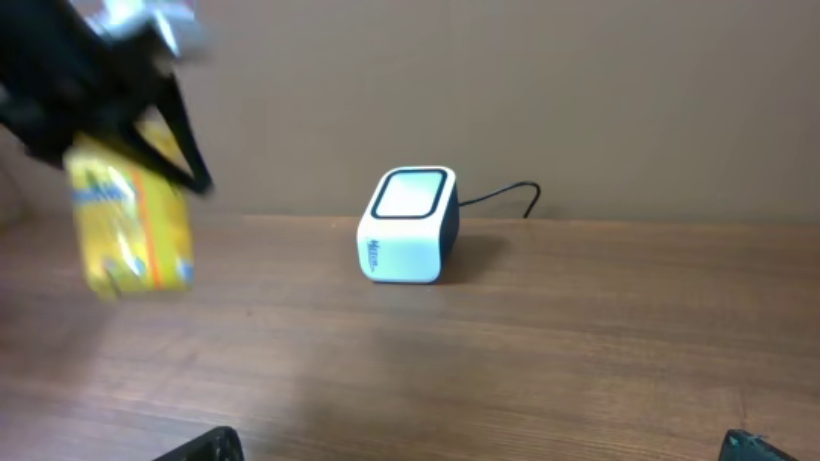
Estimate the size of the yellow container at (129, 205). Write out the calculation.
Physical span ≈ 8.0 cm
Edge pixels: (121, 156), (143, 290)
Span in pixels = sqrt((143 - 121)^2 + (290 - 156)^2) = 136 px
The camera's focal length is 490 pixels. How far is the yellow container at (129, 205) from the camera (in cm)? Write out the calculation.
Distance from the camera = focal length * physical span / span in pixels = 490 * 8.0 / 136 = 28.8 cm
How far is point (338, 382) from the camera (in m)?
0.387
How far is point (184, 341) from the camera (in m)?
0.460
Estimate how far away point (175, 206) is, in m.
0.305
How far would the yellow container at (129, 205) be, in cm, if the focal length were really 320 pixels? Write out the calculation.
Distance from the camera = focal length * physical span / span in pixels = 320 * 8.0 / 136 = 18.8 cm
